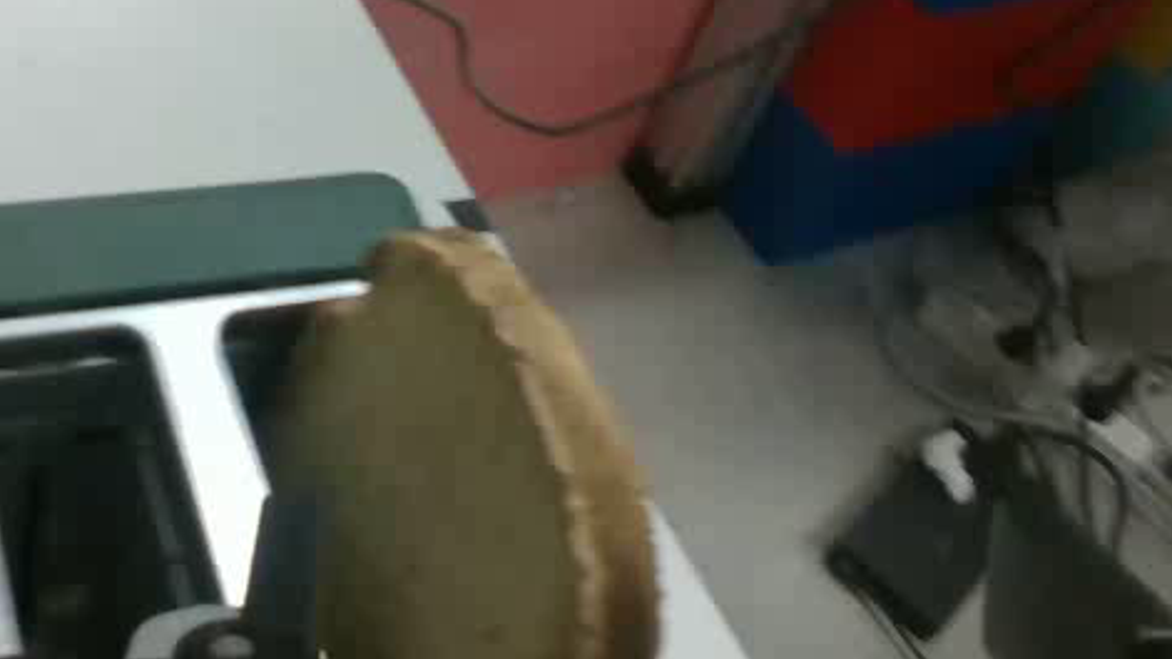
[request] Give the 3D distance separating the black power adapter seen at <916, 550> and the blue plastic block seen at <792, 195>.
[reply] around 33.4 centimetres
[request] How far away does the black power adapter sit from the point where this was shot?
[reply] around 122.4 centimetres
